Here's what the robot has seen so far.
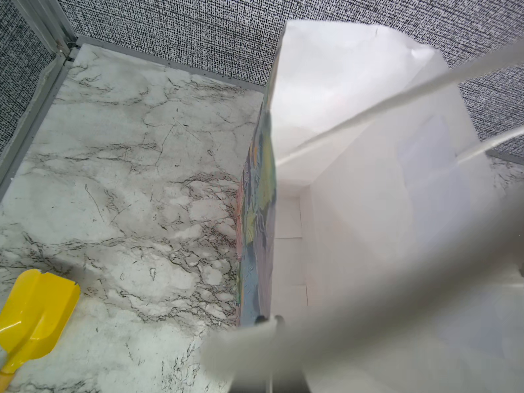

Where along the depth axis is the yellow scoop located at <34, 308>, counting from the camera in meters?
0.262
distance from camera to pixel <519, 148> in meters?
0.540
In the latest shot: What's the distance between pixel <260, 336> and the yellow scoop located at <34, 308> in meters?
0.322
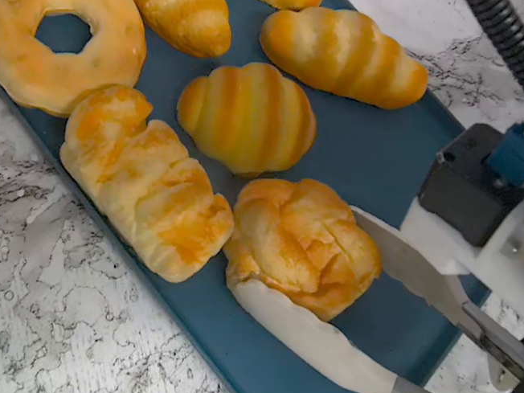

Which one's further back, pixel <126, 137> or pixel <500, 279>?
pixel <126, 137>
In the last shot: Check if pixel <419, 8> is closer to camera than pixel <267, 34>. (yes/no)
no
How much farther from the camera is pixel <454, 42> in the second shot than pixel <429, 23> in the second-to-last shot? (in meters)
0.152
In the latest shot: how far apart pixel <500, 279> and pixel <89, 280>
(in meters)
0.208
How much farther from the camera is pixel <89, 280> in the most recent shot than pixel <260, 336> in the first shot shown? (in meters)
0.214
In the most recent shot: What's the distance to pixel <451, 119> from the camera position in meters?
0.446
